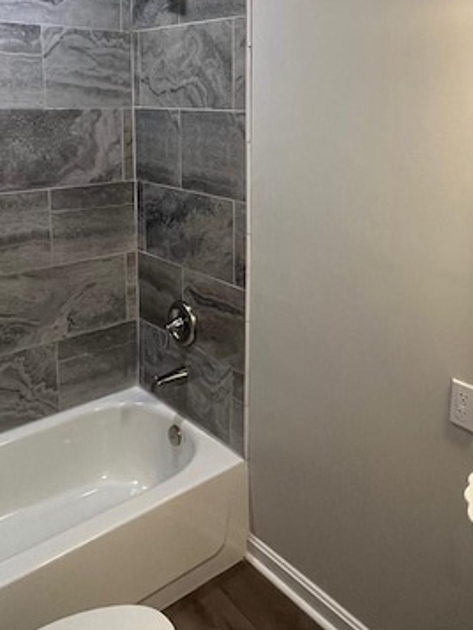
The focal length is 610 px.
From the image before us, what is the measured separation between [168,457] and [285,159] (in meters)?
1.39

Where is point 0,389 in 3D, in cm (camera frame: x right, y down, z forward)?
(-90, 25, 253)

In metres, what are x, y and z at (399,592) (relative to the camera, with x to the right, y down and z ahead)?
(0.48, 0.76, 1.91)

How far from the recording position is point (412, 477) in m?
1.76

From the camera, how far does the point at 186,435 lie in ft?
8.48

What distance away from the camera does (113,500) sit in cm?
273

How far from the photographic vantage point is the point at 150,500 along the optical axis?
2.18 m

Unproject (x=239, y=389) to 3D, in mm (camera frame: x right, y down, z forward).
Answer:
(19, 238, 2317)

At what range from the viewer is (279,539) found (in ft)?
7.65

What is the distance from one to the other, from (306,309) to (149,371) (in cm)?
111

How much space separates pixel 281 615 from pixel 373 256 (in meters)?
1.29

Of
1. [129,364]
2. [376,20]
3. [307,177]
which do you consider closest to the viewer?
[376,20]

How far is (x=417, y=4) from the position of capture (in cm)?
137

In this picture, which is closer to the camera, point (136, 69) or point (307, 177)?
point (307, 177)

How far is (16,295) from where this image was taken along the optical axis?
2453 mm

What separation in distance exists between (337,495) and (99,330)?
125cm

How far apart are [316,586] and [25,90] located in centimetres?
202

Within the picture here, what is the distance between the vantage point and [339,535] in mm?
2066

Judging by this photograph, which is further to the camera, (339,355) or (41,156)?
(41,156)

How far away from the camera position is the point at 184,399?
104 inches

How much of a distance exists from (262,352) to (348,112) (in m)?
0.91

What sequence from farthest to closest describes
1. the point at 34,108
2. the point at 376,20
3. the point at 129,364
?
1. the point at 129,364
2. the point at 34,108
3. the point at 376,20
